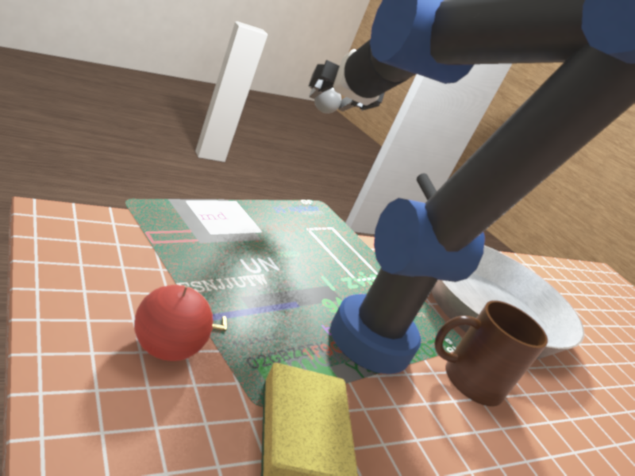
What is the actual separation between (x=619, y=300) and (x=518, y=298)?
30.9 centimetres

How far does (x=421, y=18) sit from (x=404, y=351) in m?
0.329

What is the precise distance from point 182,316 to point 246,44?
6.623 ft

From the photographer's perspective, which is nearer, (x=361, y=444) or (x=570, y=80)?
(x=570, y=80)

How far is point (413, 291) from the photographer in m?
0.565

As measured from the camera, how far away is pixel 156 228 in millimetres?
665

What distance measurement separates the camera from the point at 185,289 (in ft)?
1.569

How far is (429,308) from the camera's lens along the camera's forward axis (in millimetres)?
755

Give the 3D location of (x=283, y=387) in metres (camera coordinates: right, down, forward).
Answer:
(-0.029, 0.130, 0.484)

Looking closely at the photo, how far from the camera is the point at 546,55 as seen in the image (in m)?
0.434

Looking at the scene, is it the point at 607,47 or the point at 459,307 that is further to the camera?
the point at 459,307

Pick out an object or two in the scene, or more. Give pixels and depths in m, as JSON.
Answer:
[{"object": "ball", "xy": [328, 101], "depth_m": 0.800}, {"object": "mug", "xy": [491, 351], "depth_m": 0.595}]

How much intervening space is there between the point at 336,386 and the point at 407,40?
0.321 m

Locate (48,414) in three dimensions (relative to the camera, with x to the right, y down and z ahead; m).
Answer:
(-0.199, 0.131, 0.412)

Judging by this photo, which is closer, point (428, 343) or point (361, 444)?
point (361, 444)

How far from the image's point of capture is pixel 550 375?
73.0 centimetres

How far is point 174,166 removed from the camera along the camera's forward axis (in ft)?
7.723

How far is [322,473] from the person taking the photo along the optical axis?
1.394ft
